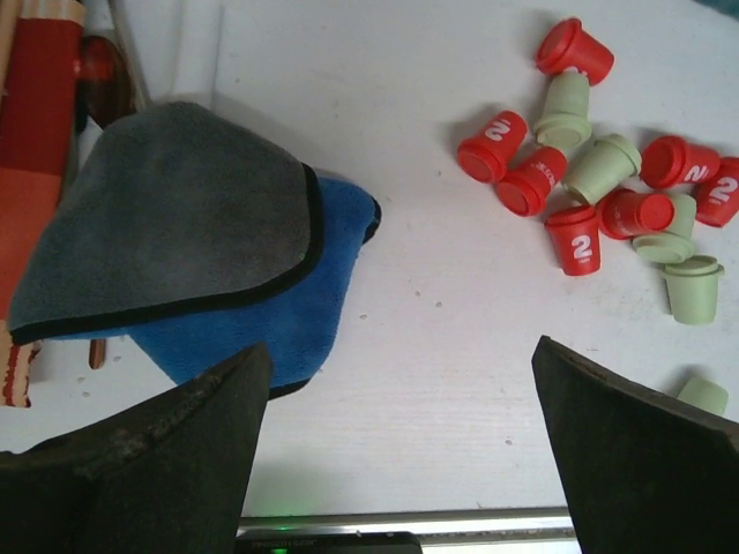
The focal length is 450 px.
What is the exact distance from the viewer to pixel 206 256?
26.5cm

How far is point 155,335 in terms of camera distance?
0.270 metres

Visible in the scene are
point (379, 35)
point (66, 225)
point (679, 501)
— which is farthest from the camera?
point (379, 35)

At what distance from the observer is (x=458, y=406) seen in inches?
12.89

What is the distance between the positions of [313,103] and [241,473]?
257 mm

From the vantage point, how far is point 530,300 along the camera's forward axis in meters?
0.328

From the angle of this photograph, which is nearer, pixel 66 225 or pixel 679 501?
pixel 679 501

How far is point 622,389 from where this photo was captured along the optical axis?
9.4cm

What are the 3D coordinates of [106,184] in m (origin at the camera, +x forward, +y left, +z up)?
(0.260, 0.153, 0.055)

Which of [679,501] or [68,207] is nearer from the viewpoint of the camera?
[679,501]

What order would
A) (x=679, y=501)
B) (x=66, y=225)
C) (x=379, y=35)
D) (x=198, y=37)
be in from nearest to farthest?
(x=679, y=501), (x=66, y=225), (x=198, y=37), (x=379, y=35)

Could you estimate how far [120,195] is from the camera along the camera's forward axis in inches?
10.31

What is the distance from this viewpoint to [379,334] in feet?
1.050

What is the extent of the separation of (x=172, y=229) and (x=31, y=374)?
0.150 metres

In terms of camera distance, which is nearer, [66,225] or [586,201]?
[66,225]

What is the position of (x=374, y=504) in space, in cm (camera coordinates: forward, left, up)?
(32.6, -0.3, -16.4)

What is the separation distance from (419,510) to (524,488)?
0.264 feet

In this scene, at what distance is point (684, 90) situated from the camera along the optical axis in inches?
12.99

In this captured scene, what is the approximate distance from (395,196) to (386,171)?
0.061 ft

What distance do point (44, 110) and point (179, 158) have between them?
92mm

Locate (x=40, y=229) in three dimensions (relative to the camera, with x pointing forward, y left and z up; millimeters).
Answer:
(272, 200, 30)

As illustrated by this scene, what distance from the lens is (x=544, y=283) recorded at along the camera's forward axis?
328 millimetres

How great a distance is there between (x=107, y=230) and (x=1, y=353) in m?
0.107
